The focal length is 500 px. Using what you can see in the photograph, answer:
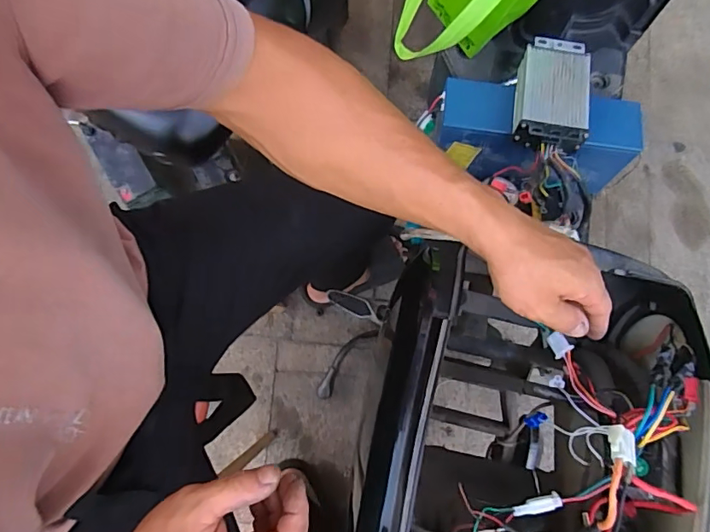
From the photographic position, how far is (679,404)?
15.61 inches

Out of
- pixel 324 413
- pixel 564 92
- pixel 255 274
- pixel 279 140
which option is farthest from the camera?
pixel 324 413

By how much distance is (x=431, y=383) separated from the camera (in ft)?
1.284

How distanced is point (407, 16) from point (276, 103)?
1.238ft

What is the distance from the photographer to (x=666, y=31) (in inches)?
44.15

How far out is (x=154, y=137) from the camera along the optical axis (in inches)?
28.49

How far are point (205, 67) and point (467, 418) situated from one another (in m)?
0.656

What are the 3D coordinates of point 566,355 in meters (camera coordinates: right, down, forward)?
(0.186, 0.078, 0.431)

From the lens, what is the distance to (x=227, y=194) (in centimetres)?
58.2

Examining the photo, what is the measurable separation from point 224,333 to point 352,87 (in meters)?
0.318

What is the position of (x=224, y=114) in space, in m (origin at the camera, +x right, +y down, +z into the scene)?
(-0.083, -0.097, 0.330)

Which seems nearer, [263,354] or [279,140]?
[279,140]

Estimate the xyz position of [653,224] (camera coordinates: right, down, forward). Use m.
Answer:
(0.650, -0.090, 1.056)

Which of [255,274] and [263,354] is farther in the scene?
[263,354]

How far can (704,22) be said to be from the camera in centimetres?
114.1

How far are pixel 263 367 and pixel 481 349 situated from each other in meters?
0.460

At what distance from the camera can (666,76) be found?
1.106 metres

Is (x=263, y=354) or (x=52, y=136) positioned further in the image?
(x=263, y=354)

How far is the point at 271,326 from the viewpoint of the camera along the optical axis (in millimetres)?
1066

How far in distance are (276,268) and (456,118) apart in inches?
12.53

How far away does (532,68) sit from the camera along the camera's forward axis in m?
0.635

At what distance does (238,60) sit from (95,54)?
0.244ft

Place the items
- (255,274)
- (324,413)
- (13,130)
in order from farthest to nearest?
1. (324,413)
2. (255,274)
3. (13,130)
